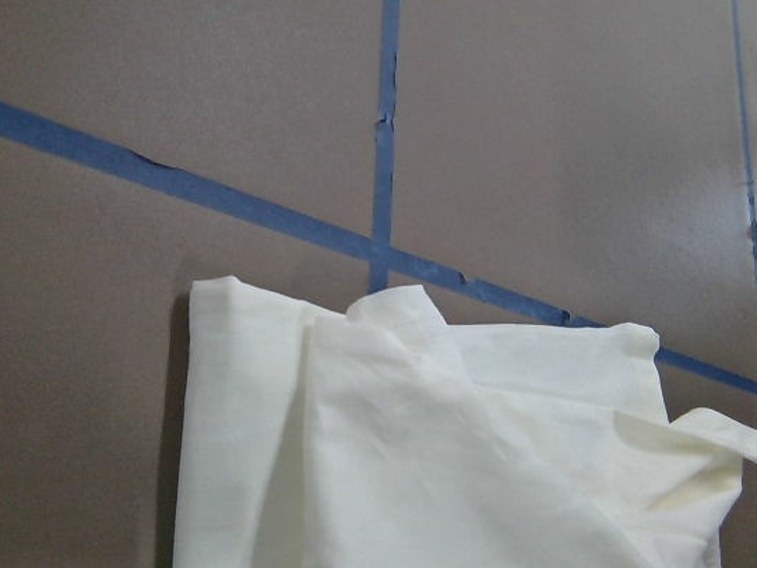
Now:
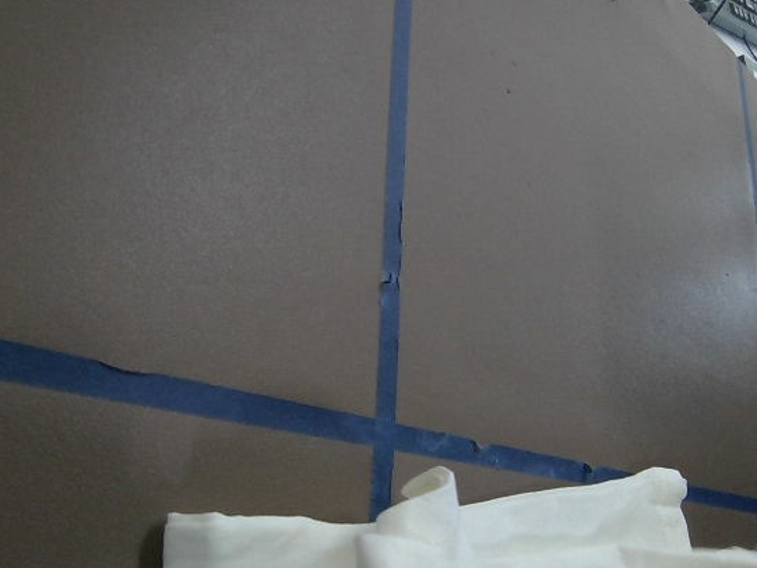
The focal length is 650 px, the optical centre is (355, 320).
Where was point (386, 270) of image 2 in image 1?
[381, 111]
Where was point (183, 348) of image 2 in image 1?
[202, 151]
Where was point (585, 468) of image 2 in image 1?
[565, 314]
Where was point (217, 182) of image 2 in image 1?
[228, 11]
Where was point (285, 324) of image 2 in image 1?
[291, 145]
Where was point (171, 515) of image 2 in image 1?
[195, 282]
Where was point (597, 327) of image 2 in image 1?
[579, 193]
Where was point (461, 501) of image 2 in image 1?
[448, 321]
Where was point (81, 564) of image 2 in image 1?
[122, 314]
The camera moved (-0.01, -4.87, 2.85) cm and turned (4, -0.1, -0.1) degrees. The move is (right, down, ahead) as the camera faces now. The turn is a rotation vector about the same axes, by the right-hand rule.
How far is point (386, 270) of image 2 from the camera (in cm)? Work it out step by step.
In image 1: (381, 111)
Lens distortion: small
Without the rotation = (381, 111) rotated by (-4, 0.1, 0.1) degrees = (382, 160)
Disparity in y = 160 − 270 = -110 px
Pixels from centre = 160 − 320 = -160 px
Depth = (focal length × move down − pixels from centre × move ahead) ÷ disparity = (650 × (-4.87) − (-160) × 2.85) ÷ (-110) = (-3165.5 − (-456)) ÷ (-110) = -2709.5 ÷ (-110) = 24.6 cm
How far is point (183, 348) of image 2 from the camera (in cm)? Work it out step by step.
In image 1: (202, 151)
Lens distortion: small
Without the rotation = (202, 151) rotated by (-4, 0.1, 0.1) degrees = (206, 198)
Disparity in y = 198 − 348 = -150 px
Pixels from centre = 198 − 320 = -122 px
Depth = (focal length × move down − pixels from centre × move ahead) ÷ disparity = (650 × (-4.87) − (-122) × 2.85) ÷ (-150) = (-3165.5 − (-347.7)) ÷ (-150) = -2817.8 ÷ (-150) = 18.8 cm
